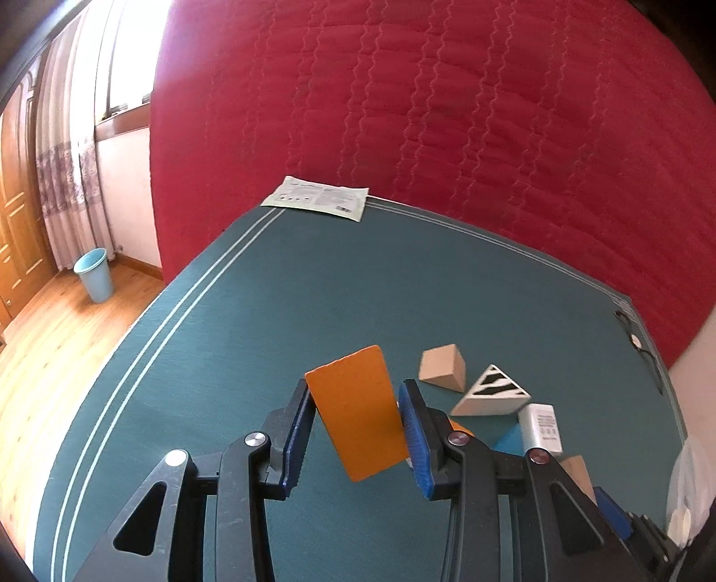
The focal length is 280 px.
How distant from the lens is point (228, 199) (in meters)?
0.51

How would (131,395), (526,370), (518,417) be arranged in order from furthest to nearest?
(526,370), (518,417), (131,395)

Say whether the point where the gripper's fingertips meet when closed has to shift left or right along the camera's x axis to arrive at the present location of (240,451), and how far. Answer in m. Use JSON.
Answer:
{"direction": "left", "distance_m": 0.034}

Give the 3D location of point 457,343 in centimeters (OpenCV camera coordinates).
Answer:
(8.8, 2.6, 23.9)

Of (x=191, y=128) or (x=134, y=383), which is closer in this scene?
(x=134, y=383)

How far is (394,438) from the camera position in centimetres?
10.7

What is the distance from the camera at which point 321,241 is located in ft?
1.04

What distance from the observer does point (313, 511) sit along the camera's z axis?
0.421 feet

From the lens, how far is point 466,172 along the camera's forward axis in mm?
389

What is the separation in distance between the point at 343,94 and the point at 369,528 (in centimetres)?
53.2

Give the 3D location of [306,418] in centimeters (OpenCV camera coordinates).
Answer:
(-1.9, 3.7, 9.2)

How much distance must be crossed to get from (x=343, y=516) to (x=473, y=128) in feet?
1.64

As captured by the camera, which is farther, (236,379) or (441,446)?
(236,379)

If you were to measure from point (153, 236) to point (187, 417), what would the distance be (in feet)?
4.50

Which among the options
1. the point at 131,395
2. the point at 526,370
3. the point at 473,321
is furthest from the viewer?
the point at 473,321

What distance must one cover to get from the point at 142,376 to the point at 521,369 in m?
0.33

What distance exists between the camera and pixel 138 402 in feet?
0.48

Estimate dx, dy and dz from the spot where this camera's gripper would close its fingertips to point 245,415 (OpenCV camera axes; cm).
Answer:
(-7.5, 3.2, 3.3)

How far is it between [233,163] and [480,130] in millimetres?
460

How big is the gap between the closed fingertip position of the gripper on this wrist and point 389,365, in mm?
83

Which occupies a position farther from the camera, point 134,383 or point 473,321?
point 473,321

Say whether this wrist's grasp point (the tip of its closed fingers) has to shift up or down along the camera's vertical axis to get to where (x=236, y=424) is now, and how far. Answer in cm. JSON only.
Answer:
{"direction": "down", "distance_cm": 3.7}

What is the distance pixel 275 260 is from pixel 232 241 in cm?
6.9

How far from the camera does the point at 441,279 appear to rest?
30.3 centimetres

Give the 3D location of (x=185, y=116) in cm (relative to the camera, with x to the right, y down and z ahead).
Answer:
(-38.2, -43.4, 39.5)

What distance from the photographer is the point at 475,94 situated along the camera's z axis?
0.30 m

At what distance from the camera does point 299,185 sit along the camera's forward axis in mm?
414
